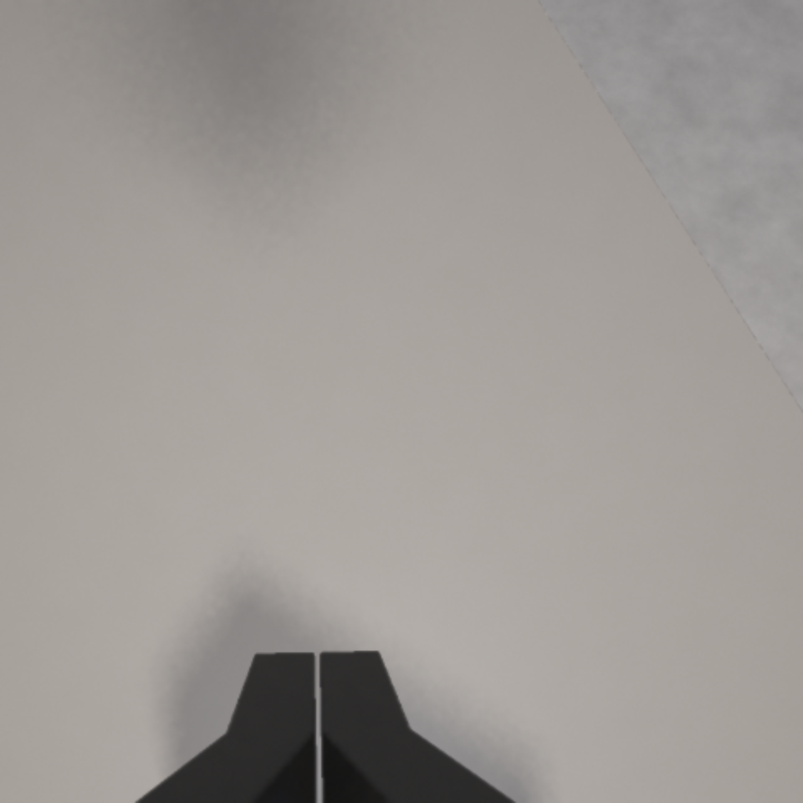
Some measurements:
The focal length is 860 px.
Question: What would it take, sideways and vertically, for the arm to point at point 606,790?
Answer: right by 87 mm, down by 87 mm

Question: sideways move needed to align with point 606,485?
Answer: right by 100 mm

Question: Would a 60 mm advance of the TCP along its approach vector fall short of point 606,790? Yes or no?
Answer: yes

